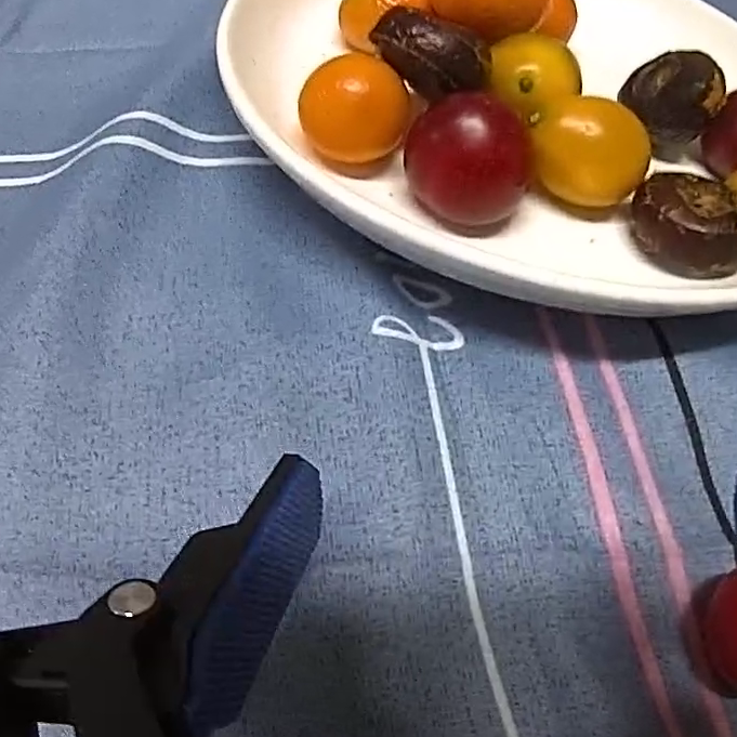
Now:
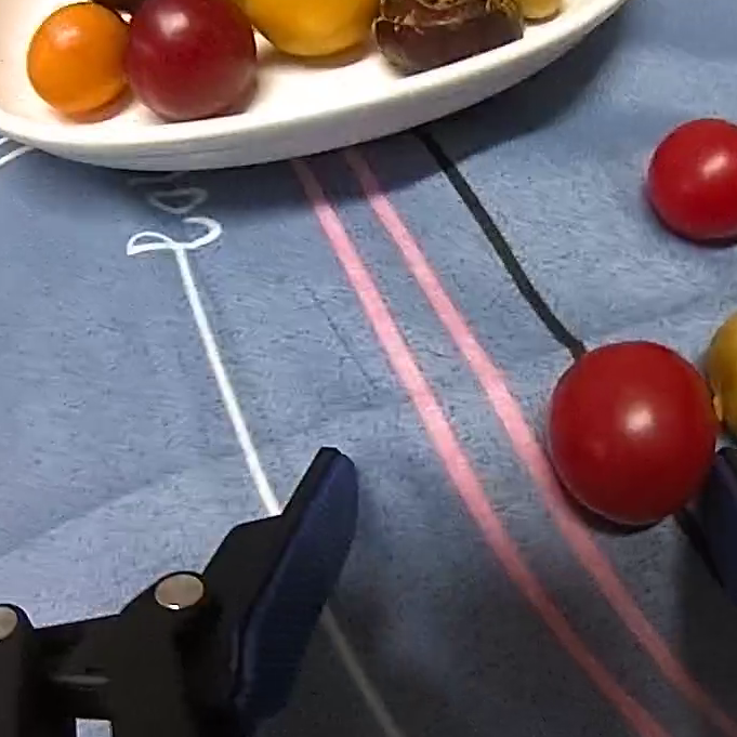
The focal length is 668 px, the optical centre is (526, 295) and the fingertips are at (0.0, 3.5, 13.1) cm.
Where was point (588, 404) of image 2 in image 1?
out of view
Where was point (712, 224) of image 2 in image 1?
out of view
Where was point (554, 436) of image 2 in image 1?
[708, 615]
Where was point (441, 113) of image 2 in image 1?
[679, 312]
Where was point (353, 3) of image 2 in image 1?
[625, 173]
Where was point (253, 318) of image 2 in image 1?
[486, 438]
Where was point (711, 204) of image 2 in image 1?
out of view
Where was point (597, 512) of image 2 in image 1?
[727, 680]
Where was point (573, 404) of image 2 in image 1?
[727, 593]
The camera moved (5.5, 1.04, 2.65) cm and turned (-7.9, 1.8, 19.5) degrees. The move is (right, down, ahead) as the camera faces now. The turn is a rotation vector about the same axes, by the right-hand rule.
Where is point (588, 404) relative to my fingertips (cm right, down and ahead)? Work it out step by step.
In image 1: out of view, so can't triangulate
Estimated depth ~ 11.0 cm
Right of the camera = (x - centre x) * depth / focal length = (588 - 526) * 11.0 / 668 = 1.0 cm
Down from the camera = (y - centre y) * depth / focal length = (404 - 295) * 11.0 / 668 = 1.8 cm
Offset = (right, down, depth) - fingertips = (1.0, 1.8, 11.0) - (0.0, 3.5, 13.1) = (1.0, -1.7, -2.1) cm
If I closed now, would that point be between the fingertips? no
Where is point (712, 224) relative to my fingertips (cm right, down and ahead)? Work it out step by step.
In image 1: out of view, so can't triangulate
Estimated depth ~ 15.2 cm
Right of the camera ~ 4.4 cm
Down from the camera ~ -1.7 cm
Offset = (right, down, depth) - fingertips = (4.4, -1.7, 15.2) - (0.0, 3.5, 13.1) = (4.4, -5.2, 2.1) cm
If I closed now, would that point be between the fingertips? no
